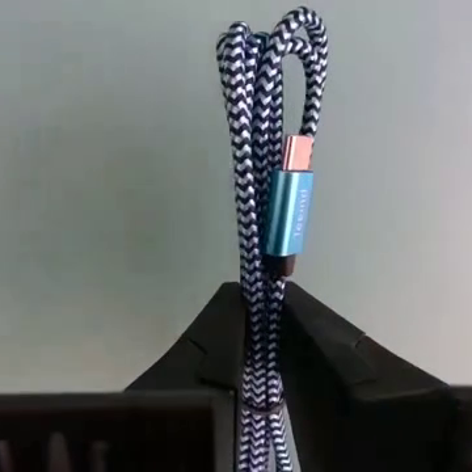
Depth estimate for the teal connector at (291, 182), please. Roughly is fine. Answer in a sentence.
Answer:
From where the picture was taken, the teal connector at (291, 182) is about 0.08 meters away.
